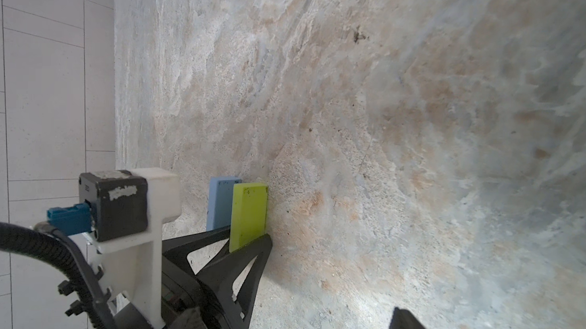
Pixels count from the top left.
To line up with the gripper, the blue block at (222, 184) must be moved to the right in this image.
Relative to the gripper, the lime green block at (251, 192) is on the left.
